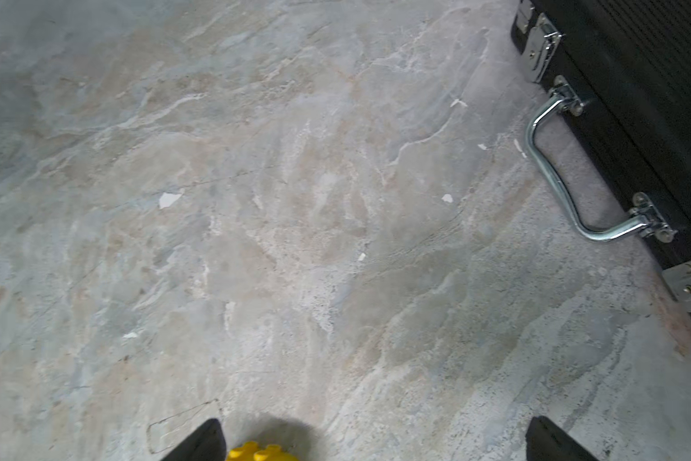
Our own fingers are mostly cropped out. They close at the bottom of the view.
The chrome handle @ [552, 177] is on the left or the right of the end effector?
right
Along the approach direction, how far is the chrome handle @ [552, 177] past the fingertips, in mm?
185
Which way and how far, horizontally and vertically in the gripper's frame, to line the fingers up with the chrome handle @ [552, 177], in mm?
144 to the right, 37 up
